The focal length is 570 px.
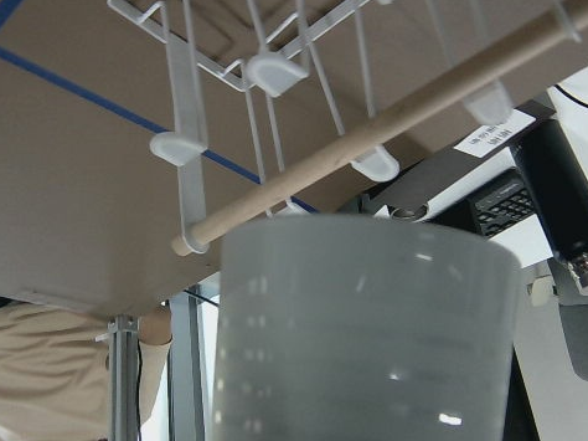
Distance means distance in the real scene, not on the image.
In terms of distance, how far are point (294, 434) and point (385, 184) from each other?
59.0 cm

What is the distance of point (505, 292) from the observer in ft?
0.550

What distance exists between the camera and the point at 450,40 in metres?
0.466

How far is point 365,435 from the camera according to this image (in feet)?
0.489

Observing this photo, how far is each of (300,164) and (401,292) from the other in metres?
0.154

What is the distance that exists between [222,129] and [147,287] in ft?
1.147

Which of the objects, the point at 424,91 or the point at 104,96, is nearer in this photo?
the point at 424,91

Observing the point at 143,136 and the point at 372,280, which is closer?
the point at 372,280

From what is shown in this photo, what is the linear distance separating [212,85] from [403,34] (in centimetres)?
15.9

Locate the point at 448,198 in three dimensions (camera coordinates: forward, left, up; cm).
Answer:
(90.1, -24.2, 3.5)

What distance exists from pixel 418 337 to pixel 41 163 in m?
0.468

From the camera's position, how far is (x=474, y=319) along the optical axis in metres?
0.158

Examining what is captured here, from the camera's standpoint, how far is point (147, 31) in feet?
1.355

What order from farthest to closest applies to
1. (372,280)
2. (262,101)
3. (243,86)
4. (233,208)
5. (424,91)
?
(262,101), (243,86), (233,208), (424,91), (372,280)

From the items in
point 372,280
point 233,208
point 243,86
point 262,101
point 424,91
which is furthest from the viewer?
point 262,101

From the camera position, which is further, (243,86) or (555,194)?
(555,194)

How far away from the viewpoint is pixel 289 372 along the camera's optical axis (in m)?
0.153

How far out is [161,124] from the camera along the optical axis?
505 millimetres

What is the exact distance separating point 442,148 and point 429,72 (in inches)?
4.75

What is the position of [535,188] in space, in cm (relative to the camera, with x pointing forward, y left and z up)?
(73.1, -30.6, 4.1)

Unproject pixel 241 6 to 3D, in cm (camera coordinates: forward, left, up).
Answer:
(40.6, 3.8, 15.2)

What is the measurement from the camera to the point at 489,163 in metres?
0.832

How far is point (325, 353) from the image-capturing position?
0.149m
